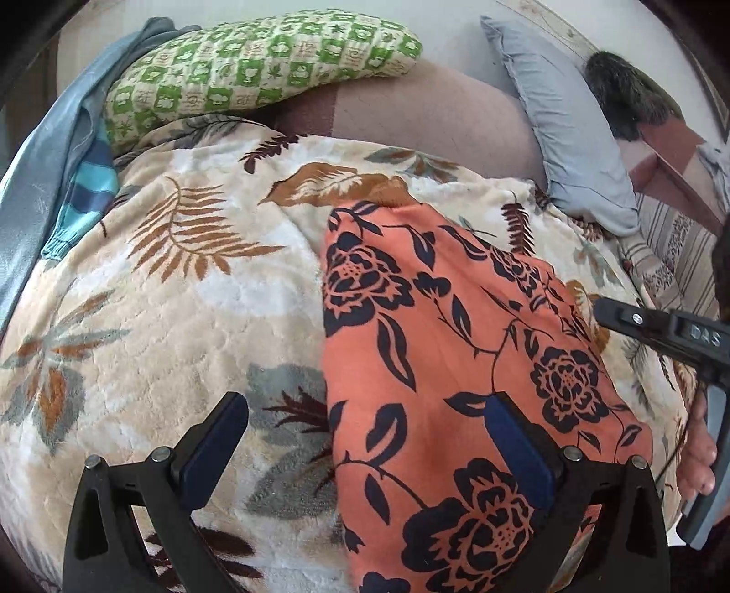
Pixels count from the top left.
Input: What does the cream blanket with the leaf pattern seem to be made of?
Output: Soft, plush fabric
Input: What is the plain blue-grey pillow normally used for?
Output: Resting your head on
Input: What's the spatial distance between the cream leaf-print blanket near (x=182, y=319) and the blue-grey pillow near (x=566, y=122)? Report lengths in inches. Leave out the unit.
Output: 26
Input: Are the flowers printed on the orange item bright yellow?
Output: No, the flowers printed on the orange item are black or very dark.
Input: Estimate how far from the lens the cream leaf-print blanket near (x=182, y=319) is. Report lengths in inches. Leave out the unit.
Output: 6
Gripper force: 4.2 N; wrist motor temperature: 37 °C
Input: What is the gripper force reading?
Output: The gripper force reading is 4.2 N.
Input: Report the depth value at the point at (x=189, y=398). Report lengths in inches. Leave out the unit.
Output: 5
